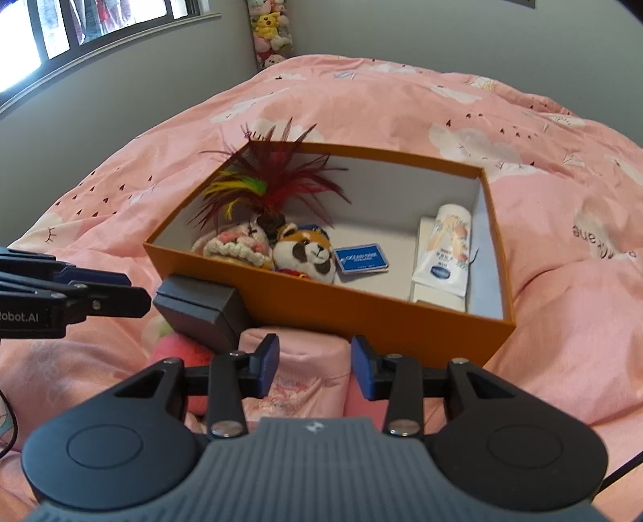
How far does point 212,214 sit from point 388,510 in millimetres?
296

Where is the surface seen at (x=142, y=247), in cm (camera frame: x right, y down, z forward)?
(-22.8, -1.7, 33.6)

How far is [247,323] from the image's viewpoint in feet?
0.756

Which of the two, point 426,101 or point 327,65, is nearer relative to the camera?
point 426,101

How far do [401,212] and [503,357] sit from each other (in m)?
0.218

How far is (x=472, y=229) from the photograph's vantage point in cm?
30.6

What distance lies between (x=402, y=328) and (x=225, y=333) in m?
0.126

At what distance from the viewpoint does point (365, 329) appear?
0.196 m

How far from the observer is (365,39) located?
4.885 ft

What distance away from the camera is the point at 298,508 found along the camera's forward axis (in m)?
0.034

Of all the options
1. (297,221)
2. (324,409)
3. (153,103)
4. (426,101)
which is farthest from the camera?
(153,103)

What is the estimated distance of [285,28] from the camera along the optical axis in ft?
5.243

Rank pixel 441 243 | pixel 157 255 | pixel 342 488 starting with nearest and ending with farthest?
1. pixel 342 488
2. pixel 157 255
3. pixel 441 243

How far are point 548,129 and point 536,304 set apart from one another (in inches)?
23.95

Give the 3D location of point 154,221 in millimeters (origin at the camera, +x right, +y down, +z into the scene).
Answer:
(-221, -53, 354)

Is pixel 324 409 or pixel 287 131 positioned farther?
pixel 287 131

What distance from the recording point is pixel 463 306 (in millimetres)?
258

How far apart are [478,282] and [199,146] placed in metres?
0.540

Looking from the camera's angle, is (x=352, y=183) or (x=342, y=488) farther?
(x=352, y=183)

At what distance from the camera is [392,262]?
1.131ft

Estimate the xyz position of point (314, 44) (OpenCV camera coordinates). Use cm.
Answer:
(-2.9, -147.7, 164.3)

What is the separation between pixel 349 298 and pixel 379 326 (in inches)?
1.18

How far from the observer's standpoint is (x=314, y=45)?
1.651 metres
